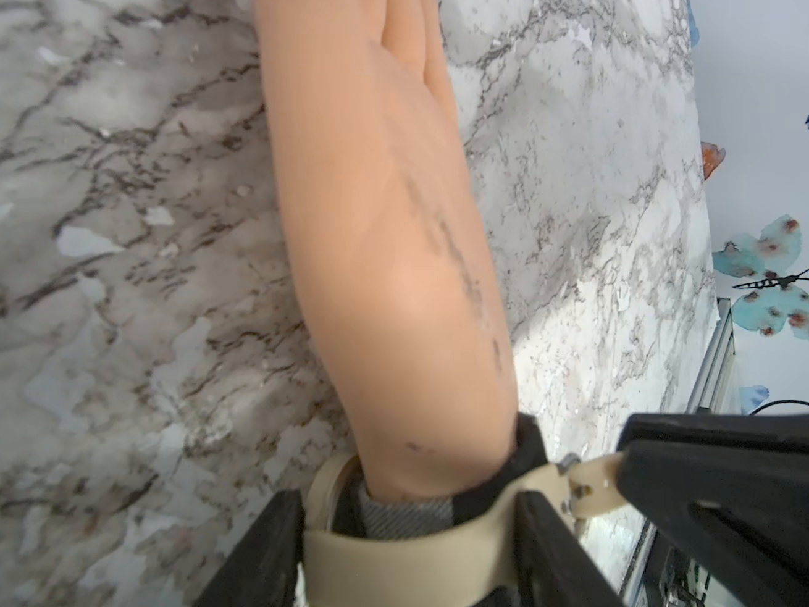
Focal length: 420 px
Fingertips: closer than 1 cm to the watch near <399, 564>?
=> no
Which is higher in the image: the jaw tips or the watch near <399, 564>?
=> the jaw tips
